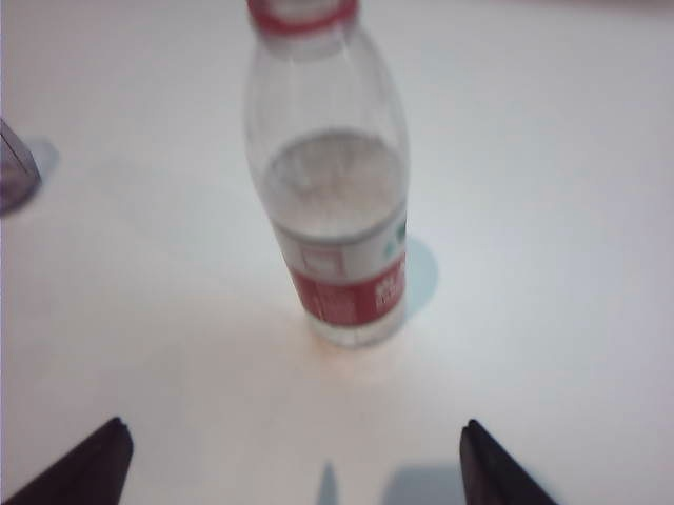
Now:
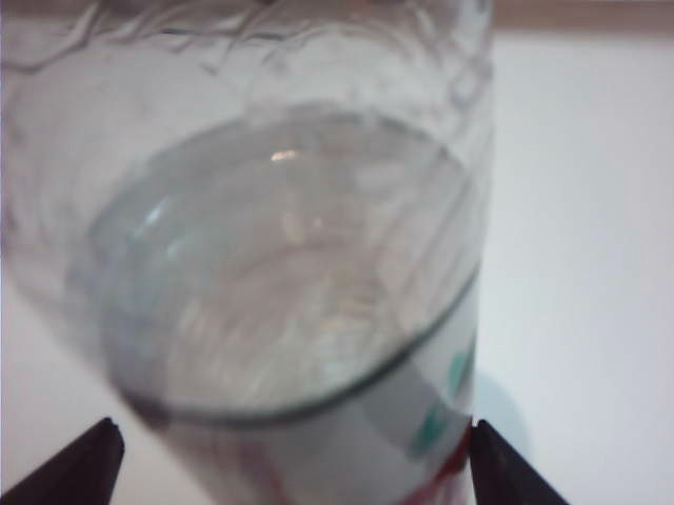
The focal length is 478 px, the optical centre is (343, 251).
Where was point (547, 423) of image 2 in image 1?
[451, 265]
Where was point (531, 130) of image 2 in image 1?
[456, 73]
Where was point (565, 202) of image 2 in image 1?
[474, 131]
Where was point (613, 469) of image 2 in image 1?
[482, 284]
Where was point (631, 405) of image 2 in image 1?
[495, 253]
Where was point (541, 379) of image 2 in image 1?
[450, 243]
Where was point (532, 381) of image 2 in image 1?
[445, 244]
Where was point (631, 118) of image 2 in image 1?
[525, 63]
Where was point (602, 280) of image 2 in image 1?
[490, 184]
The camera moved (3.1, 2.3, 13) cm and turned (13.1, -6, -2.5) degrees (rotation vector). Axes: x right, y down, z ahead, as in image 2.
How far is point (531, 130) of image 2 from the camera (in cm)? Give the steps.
Same point in image 1: (456, 73)
Lens distortion: small
Without the rotation = (456, 73) rotated by (-13.1, 6, 2.5) degrees = (508, 192)
Shift in y = 192 − 130 = 62 px
Pixels from centre = 192 − 251 = -59 px
Depth = (focal length × move down − pixels from centre × move ahead) / shift = (478 × 2.3 − (-59) × 13) / 62 = (1099.4 − (-767)) / 62 = 1866.4 / 62 = 30.1 cm
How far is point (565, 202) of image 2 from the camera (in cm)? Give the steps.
Same point in image 1: (474, 131)
Lens distortion: small
Without the rotation = (474, 131) rotated by (-13.1, 6, 2.5) degrees = (528, 248)
Shift in y = 248 − 202 = 46 px
Pixels from centre = 248 − 251 = -3 px
Depth = (focal length × move down − pixels from centre × move ahead) / shift = (478 × 2.3 − (-3) × 13) / 46 = (1099.4 − (-39)) / 46 = 1138.4 / 46 = 24.7 cm
